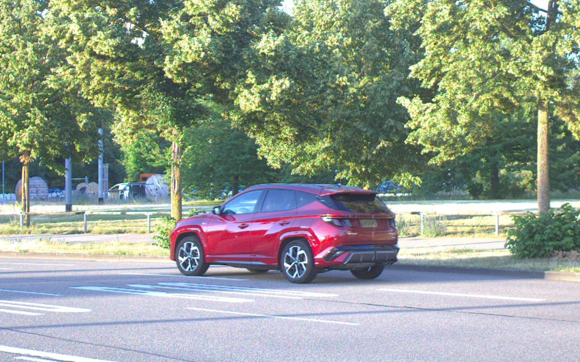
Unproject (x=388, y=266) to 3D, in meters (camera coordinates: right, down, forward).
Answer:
(1.60, 1.38, 22.34)

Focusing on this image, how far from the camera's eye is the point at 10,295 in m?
19.5

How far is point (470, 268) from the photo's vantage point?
25501 millimetres

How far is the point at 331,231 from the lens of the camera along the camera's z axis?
2205 centimetres

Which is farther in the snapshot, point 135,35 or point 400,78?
point 400,78

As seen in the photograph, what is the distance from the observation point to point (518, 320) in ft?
53.7

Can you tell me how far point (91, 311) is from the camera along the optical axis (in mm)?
16992

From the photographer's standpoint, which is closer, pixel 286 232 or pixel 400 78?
pixel 286 232

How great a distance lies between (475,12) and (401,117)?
38.1ft

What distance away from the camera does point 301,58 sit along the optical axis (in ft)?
106

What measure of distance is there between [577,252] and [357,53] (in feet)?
48.3

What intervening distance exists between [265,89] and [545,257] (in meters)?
8.39

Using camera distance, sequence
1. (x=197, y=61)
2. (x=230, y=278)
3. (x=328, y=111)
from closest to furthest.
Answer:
(x=230, y=278)
(x=197, y=61)
(x=328, y=111)

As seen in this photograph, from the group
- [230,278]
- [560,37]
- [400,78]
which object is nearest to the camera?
[230,278]

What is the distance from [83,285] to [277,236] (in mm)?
3454

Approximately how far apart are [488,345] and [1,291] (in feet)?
30.5

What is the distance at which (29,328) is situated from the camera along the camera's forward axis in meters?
14.9

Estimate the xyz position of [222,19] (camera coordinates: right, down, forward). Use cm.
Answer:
(-156, -375, 3199)

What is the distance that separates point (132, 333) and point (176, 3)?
19.4 meters

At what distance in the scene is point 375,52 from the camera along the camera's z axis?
38.5m

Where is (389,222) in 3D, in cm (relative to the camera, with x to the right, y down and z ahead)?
(158, 65, 2188)

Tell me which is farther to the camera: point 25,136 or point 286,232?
point 25,136

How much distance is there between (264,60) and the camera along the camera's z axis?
3223 cm
